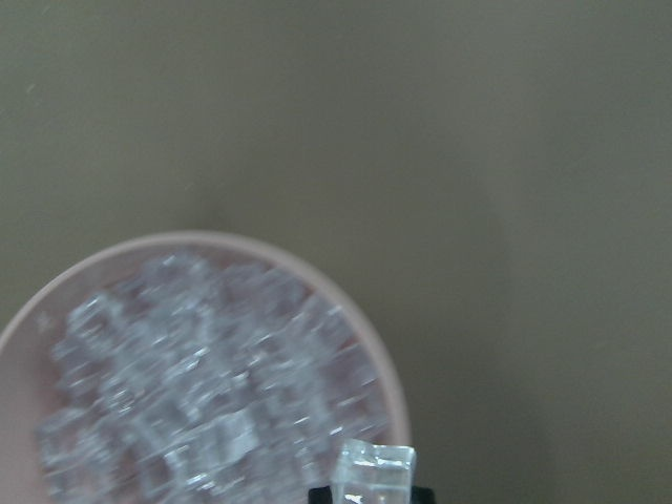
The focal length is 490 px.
Query: Could you tell me how far apart the surface at (449, 160) and the surface at (650, 65) really are? Tell me briefly.
Result: Around 12.8 centimeters.
Query: Distance of the surface at (437, 443) from camera < 16 centimeters? Write 1 for yes and 0 for no.
Result: 0
Query: Range to the surface at (562, 117)? Tell me briefly.
Result: 28.8 centimeters or so.
Query: So how far away from us is the surface at (650, 65) in this picture? Tell me briefly.
Result: The depth is 28.4 centimeters.
Query: Please give distance of the surface at (631, 225) from the surface at (328, 80). Tell me briefly.
Result: Around 20.0 centimeters.
